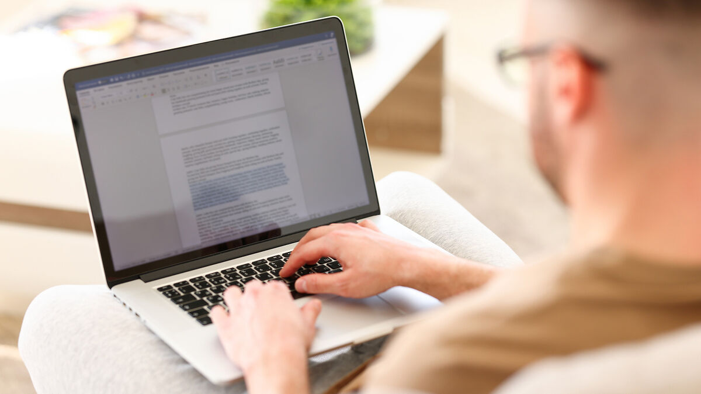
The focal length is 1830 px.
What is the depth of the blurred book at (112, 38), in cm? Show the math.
Edges: (18, 30), (205, 21)
Real size ≈ 30.5 cm
Size in the image = sqrt((205 - 18)^2 + (30 - 21)^2) = 187 px
Depth = focal length * real size / size in the image = 1830 * 30.5 / 187 = 298.5 cm
